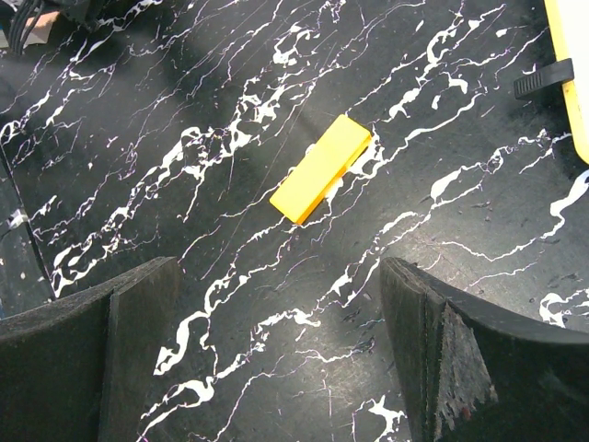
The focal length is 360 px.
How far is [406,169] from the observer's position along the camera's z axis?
0.27 meters

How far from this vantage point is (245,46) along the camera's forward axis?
1.115 feet

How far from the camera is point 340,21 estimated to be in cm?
31.1

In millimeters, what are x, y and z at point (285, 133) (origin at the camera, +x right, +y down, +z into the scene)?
(-8, -76, 305)

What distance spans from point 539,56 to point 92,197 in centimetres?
40.5

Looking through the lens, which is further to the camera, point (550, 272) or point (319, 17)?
point (319, 17)

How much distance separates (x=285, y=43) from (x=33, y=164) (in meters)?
0.32

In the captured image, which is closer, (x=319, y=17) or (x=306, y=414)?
(x=306, y=414)

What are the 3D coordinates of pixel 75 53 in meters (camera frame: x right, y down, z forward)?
(-0.261, -0.202, 0.424)

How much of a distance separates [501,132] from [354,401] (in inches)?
8.28

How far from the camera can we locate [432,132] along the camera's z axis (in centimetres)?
26.5

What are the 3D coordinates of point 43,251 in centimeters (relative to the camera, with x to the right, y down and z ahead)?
(-26.1, 2.8, 37.2)

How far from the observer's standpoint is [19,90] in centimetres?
44.6

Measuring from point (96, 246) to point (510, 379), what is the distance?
0.37 meters

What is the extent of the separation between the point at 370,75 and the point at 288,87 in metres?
0.07

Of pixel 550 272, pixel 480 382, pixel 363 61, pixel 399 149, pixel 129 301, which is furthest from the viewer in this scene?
pixel 363 61

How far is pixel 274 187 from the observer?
0.30m

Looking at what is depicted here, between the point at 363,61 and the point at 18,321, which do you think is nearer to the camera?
the point at 18,321

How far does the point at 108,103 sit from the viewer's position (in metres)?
0.39

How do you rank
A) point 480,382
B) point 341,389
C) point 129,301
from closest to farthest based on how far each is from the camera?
point 480,382 → point 129,301 → point 341,389

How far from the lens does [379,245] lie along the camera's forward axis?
260mm

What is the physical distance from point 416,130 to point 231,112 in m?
0.16

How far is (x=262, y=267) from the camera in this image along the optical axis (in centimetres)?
28.7
